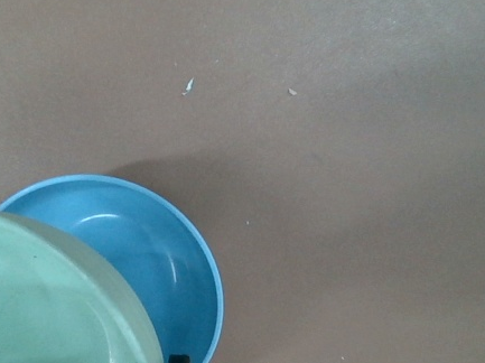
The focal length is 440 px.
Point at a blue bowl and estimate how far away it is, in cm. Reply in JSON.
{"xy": [128, 223], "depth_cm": 24.0}
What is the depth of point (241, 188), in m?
0.254
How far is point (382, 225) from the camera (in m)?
0.256
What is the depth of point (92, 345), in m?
0.189
